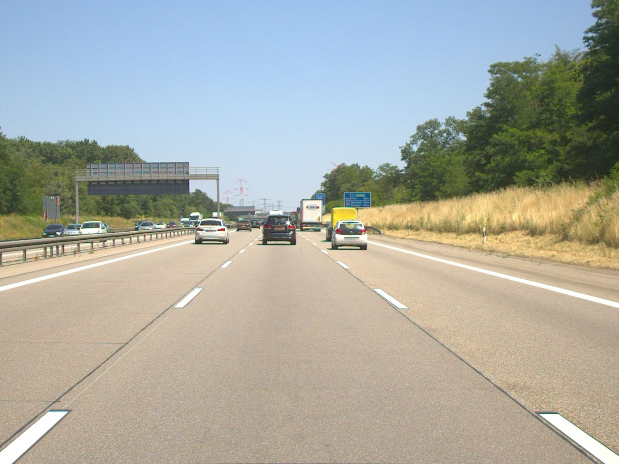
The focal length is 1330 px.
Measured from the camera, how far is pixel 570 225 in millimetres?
58357

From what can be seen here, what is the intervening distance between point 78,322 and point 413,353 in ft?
19.2

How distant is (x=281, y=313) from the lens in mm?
20984

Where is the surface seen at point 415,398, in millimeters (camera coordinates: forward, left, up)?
(11072, -886, -1375)

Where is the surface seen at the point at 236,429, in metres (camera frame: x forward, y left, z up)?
(9.47, 0.52, -1.40)

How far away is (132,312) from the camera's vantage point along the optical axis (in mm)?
20617

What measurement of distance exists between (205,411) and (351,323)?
882cm

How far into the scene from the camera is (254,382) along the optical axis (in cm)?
1211

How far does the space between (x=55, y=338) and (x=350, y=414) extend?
6.83 m

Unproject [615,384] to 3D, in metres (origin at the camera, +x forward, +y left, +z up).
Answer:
(12.23, -2.82, -1.39)

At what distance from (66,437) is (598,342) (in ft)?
29.4

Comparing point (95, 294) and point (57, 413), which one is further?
point (95, 294)

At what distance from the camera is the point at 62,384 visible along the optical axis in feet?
38.9

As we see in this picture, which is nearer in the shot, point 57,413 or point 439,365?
point 57,413

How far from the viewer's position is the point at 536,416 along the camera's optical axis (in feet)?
33.5

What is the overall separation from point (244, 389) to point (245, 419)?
1.67m

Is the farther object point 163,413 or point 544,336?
point 544,336

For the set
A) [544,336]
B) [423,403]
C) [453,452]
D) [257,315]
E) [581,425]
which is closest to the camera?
[453,452]

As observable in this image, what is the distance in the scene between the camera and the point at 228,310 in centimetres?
2108

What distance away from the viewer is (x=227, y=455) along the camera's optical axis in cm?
844

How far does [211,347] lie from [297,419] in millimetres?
5542

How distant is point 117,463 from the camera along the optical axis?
26.2ft

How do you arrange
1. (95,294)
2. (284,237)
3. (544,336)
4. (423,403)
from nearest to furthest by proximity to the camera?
(423,403)
(544,336)
(95,294)
(284,237)
